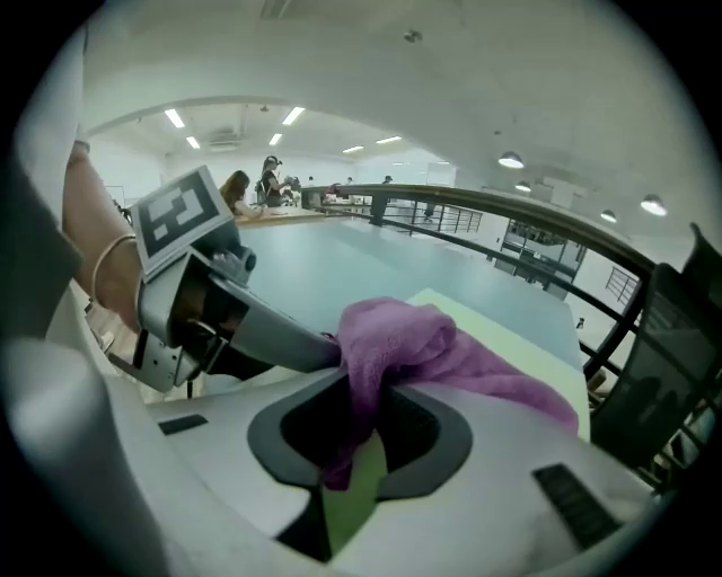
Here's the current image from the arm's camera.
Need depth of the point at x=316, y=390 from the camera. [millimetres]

72

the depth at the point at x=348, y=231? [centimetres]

82.0

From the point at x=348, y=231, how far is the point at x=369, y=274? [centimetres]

48.5

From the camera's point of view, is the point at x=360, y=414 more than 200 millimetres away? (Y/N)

N

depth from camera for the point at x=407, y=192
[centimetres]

85.9

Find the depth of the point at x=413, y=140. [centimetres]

278.9

